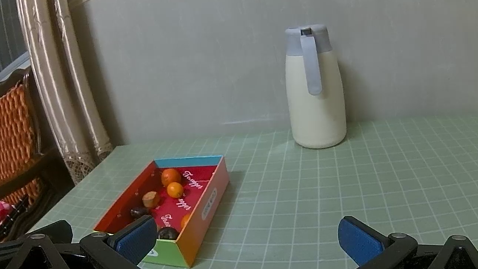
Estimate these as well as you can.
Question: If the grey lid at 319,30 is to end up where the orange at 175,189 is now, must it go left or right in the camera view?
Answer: Left.

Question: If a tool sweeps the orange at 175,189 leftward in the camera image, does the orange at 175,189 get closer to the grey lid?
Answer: No.

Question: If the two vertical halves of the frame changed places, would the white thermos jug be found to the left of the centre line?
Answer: Yes.

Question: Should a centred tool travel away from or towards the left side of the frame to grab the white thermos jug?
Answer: Away from.

